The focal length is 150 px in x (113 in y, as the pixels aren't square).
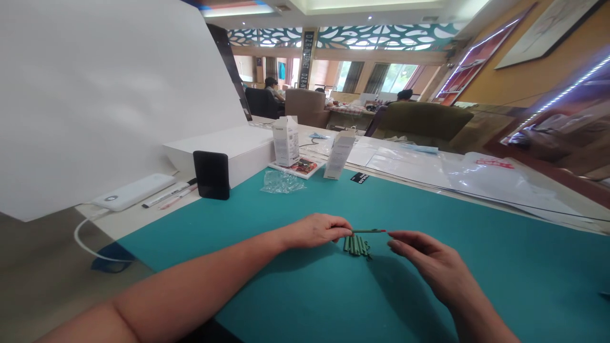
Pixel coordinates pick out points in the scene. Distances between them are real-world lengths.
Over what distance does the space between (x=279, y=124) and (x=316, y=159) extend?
10.07 inches

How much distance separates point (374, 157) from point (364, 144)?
0.778ft

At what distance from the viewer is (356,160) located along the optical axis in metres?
0.733

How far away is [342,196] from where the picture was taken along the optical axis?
1.577ft

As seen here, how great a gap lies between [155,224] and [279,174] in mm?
336

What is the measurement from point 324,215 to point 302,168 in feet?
1.124

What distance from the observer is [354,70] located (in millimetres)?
5589

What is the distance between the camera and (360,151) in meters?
0.848

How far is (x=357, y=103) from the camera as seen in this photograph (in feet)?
11.992

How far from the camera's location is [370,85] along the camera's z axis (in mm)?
6029

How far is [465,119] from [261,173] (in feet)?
6.558

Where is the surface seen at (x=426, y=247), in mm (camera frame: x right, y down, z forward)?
(192, 157, 234)

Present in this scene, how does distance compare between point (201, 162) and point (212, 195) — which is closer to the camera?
point (201, 162)

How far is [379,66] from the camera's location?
4.970 metres

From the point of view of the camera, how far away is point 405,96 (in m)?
2.518

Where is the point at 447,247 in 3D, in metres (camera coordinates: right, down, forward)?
(0.212, 0.148, 0.220)

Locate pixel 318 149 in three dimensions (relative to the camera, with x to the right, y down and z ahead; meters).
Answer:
(0.074, -0.148, 0.751)

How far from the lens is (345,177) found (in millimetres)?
575

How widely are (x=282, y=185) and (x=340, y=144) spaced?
0.795ft
